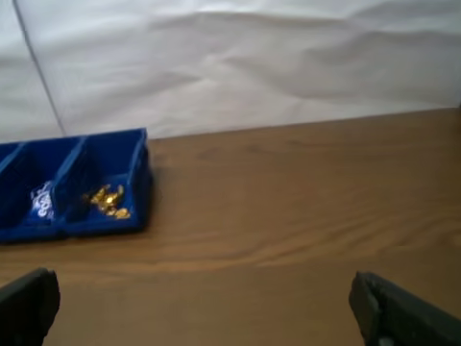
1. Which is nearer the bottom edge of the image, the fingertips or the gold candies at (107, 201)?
the fingertips
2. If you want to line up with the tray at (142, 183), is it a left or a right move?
left
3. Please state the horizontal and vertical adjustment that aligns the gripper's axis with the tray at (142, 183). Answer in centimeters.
9.8cm left / 14.5cm down
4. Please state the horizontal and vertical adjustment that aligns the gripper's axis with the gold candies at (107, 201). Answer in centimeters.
15.6cm left / 18.2cm down
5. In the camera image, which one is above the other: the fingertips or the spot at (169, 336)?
the fingertips
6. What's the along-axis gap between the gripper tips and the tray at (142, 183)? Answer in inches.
12.2in
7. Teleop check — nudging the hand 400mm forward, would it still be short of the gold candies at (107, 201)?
no
